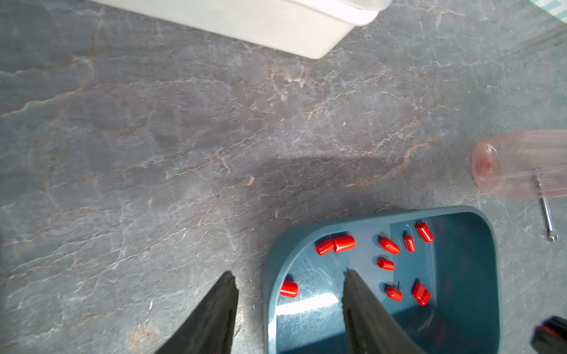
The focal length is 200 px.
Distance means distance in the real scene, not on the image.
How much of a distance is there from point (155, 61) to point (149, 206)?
10.9 centimetres

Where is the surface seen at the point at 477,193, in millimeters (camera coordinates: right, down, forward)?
(294, 32, 302)

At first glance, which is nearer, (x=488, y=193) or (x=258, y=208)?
(x=258, y=208)

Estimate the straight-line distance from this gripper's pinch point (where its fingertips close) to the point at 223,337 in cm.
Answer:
3.2

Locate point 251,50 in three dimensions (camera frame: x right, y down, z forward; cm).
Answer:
(-3.3, -10.9, 18.8)

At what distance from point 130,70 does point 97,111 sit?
0.126ft

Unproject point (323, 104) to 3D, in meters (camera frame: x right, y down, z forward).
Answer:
(0.041, -0.068, 0.213)

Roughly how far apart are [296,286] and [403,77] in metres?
0.267

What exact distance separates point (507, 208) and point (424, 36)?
29.9cm

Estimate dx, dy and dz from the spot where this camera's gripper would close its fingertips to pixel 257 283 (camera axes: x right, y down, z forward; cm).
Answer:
(-2.5, 4.6, 8.7)

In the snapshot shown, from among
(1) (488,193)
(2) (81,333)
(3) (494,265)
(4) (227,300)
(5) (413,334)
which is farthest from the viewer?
(1) (488,193)

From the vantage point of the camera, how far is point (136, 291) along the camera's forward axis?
0.151 meters

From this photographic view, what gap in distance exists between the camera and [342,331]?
0.207 metres

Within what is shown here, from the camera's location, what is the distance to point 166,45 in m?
0.164

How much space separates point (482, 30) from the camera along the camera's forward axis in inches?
12.73

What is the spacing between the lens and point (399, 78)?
25.4 cm

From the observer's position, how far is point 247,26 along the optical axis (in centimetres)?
16.3

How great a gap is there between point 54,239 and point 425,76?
0.412m

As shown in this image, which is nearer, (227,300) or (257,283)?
(227,300)

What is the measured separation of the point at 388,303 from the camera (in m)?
0.229

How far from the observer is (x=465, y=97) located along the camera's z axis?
11.82 inches

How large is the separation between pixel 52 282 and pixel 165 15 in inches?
7.81

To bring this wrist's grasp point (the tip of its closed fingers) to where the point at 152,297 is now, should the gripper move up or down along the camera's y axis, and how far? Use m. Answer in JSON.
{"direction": "down", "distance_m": 0.041}

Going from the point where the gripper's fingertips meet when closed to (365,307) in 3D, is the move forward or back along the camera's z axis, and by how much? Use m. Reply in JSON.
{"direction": "back", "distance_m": 0.025}

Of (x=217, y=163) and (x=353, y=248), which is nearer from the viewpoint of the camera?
(x=217, y=163)

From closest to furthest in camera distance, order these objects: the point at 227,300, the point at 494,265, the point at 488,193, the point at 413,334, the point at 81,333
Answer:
the point at 227,300
the point at 81,333
the point at 494,265
the point at 413,334
the point at 488,193

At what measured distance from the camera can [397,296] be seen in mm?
224
